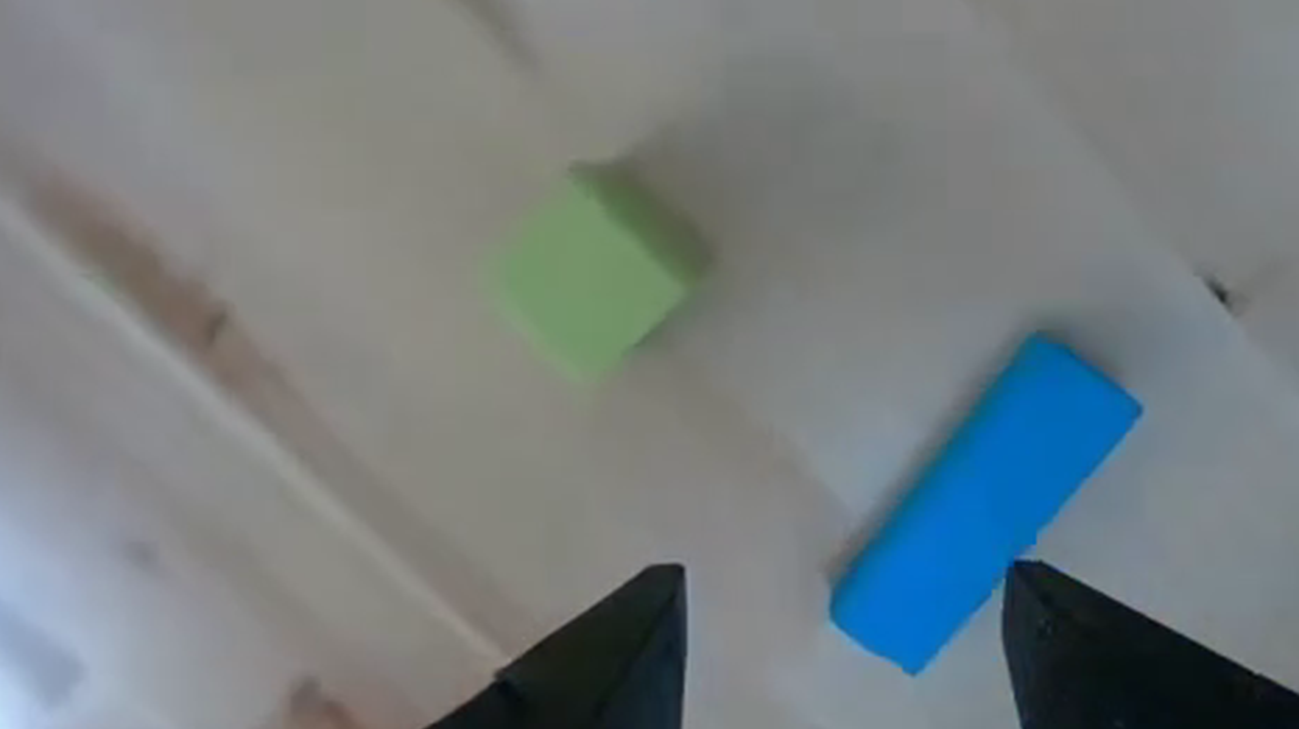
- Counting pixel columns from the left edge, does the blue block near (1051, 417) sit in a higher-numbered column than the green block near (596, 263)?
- yes
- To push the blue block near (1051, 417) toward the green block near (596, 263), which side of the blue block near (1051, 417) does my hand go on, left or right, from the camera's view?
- right
